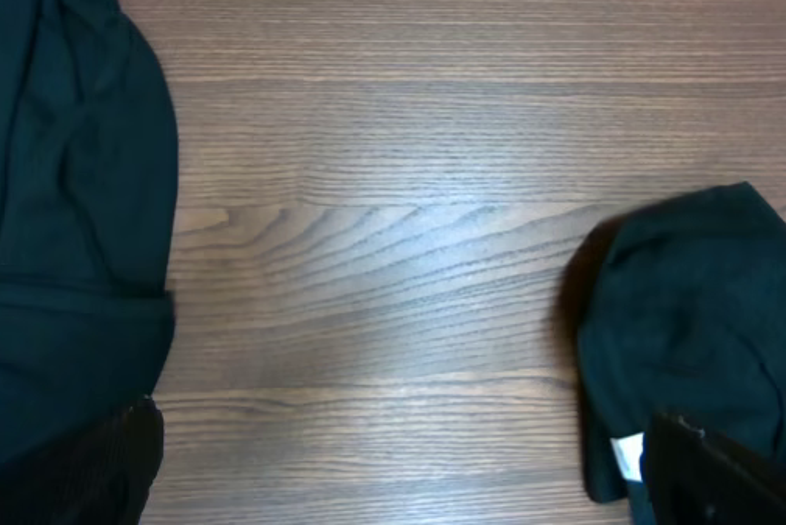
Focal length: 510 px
(1) Should you shift left or right to be lined up with the fabric at [41, 137]?
1. right 2. left
Solution: 2.
(2) How far is the fingertip position from the cloth at [716, 337]?
1. 0.175 m 2. 0.096 m 3. 0.578 m 4. 0.318 m
Solution: 4.
(3) How far does the hand need to go straight ahead to be even with the fabric at [41, 137]?
1. 0.967 m 2. 0.227 m 3. 0.468 m
Solution: 2.
